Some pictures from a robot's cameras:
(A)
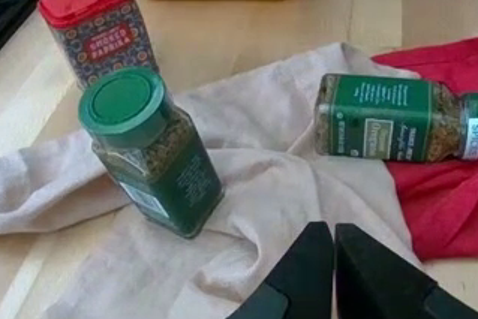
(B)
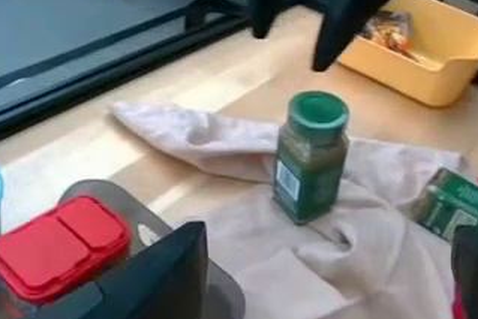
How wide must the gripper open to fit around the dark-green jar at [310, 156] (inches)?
2.1
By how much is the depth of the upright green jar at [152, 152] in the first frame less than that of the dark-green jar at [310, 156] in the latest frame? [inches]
4.6
